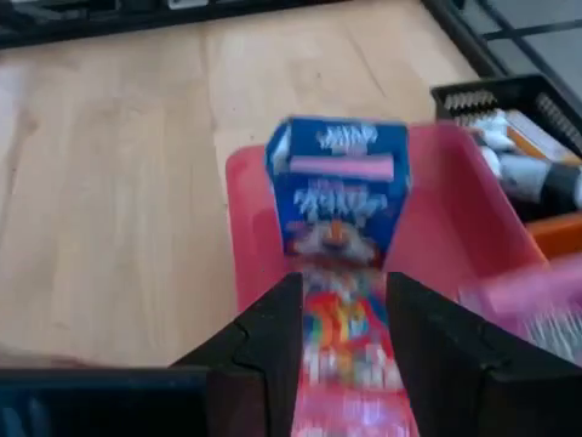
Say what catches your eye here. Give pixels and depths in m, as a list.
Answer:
- red carton [334, 317]: 0.214 m
- blue carton [336, 182]: 0.210 m

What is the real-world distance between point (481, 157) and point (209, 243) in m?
0.22

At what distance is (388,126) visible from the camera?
0.22m

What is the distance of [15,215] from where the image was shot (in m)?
0.35

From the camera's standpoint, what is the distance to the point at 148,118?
16.38 inches

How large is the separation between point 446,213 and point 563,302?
6.89 inches

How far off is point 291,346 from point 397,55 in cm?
45.8

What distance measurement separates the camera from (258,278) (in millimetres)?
306

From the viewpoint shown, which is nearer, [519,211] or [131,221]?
[519,211]

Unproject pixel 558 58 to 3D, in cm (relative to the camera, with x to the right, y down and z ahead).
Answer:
(125.6, -74.9, 178.5)

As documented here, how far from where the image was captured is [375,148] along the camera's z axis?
212 millimetres

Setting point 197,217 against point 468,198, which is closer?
point 468,198

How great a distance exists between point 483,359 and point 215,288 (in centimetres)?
26.3

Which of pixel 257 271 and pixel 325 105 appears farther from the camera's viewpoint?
pixel 325 105

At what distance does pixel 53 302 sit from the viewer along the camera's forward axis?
304mm

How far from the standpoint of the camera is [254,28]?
504mm

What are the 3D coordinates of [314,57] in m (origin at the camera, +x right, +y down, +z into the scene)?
(0.028, -0.190, 0.464)

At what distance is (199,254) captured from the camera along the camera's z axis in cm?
32.2
